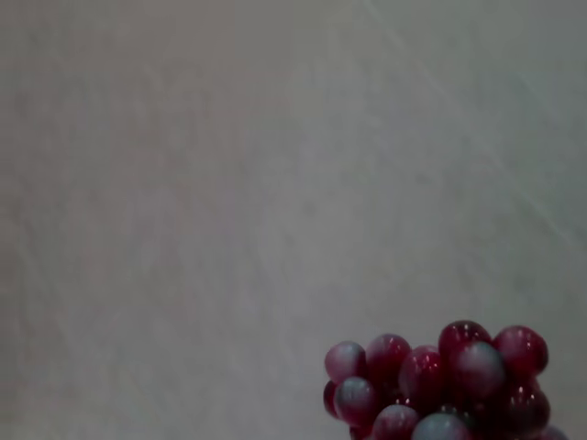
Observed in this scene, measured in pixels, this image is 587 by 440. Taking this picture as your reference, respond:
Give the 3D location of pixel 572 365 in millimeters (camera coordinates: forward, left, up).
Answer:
(508, -247, -130)

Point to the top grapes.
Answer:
[439,384]

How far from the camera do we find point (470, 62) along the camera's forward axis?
577 millimetres

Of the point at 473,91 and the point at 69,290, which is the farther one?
the point at 69,290

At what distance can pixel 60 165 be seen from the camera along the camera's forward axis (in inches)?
32.74

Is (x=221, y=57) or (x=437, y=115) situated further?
(x=221, y=57)

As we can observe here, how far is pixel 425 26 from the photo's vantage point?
0.60m

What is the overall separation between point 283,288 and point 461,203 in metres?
0.22

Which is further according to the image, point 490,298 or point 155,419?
point 155,419

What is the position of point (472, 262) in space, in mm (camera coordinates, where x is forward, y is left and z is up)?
(556, -172, -41)

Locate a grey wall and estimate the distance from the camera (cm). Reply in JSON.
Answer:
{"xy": [228, 183], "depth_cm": 69.5}

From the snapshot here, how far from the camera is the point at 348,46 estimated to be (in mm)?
638

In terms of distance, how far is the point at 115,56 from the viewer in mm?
801

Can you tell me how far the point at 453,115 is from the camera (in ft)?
1.90

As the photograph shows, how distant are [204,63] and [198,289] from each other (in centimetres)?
29.3

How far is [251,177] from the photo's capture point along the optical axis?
680mm

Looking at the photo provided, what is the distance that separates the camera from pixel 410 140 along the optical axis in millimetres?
596

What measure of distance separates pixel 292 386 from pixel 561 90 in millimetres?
416

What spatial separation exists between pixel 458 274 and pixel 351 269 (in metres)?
0.11
